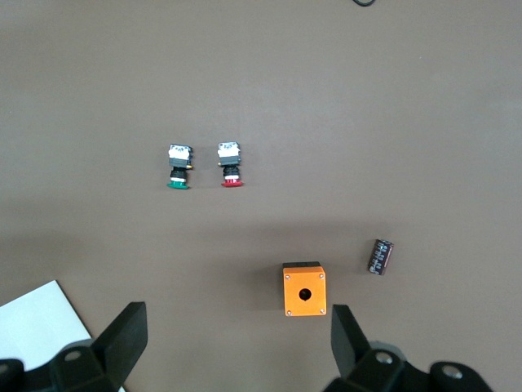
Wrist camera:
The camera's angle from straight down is 6 deg.
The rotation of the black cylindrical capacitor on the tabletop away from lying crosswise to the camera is 70 deg.
